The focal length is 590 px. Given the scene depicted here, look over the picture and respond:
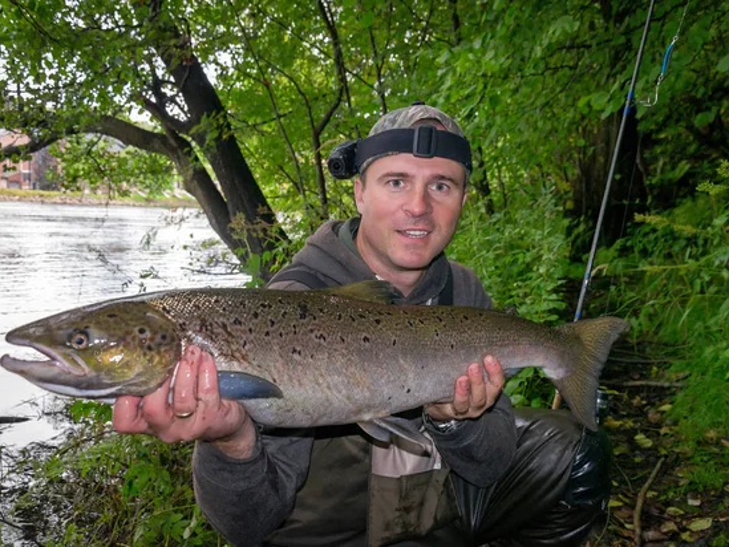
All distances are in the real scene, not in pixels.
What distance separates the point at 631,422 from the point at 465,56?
3.20 m

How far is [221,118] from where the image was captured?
7.40 metres

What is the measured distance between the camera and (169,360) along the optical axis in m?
2.03

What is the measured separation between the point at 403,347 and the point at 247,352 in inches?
25.0

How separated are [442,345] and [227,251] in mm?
6552

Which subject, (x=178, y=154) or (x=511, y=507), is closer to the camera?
(x=511, y=507)

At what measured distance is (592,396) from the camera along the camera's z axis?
108 inches

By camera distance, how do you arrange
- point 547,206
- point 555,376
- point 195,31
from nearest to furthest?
point 555,376 → point 547,206 → point 195,31

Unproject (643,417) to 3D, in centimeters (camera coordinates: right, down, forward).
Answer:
(221, 114, 468)

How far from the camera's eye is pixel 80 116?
7.16 m

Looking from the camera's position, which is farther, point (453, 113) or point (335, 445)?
point (453, 113)

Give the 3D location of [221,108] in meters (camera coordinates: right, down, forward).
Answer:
(-1.92, -2.22, 7.86)

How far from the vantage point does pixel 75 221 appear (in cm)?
3072

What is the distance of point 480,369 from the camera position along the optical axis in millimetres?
2473

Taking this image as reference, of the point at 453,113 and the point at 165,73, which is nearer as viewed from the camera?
the point at 453,113

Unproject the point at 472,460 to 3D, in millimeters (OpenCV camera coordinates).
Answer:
(507, 879, 2774)

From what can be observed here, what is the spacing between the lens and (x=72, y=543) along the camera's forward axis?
377 centimetres

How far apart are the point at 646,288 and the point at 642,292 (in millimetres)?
115

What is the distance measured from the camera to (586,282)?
366 cm

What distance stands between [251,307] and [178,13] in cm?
600

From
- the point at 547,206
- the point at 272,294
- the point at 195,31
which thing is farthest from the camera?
the point at 195,31

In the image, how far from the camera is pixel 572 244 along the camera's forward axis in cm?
939

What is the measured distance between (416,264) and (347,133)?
5176 mm
